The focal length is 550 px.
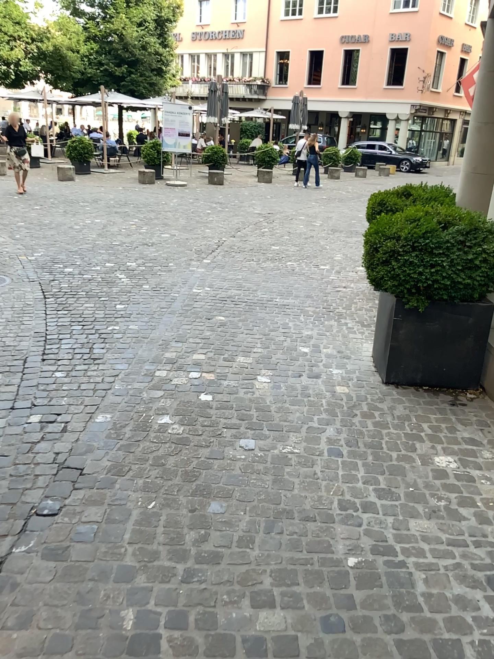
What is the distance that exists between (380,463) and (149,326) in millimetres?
2480

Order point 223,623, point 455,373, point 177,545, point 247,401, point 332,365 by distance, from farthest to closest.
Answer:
1. point 332,365
2. point 455,373
3. point 247,401
4. point 177,545
5. point 223,623

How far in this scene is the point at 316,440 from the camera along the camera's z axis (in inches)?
114

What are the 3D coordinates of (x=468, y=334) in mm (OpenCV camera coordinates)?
(1417, 79, 3504)

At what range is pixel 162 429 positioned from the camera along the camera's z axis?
9.70 feet

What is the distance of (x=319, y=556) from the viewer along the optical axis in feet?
6.77

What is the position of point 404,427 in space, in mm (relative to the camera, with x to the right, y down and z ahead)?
(880, 585, 3062)

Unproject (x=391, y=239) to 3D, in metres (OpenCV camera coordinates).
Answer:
(0.92, -0.53, 3.49)

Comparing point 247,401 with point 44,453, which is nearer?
point 44,453

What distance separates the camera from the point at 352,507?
7.73 ft

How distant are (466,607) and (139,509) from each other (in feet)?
4.19

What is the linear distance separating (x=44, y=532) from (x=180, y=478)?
24.5 inches

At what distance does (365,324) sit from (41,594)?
353cm

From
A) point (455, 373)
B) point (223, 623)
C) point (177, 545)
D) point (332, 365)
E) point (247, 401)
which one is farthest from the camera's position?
point (332, 365)

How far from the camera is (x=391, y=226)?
3525 mm

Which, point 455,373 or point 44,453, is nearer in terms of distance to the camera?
point 44,453

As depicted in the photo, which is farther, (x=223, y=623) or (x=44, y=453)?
(x=44, y=453)

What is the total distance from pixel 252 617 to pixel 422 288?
87.9 inches

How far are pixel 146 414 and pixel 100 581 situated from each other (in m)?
1.27

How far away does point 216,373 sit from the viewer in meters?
3.73

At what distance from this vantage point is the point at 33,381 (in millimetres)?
3500

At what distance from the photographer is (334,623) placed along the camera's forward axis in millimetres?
1775

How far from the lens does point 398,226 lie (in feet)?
11.4
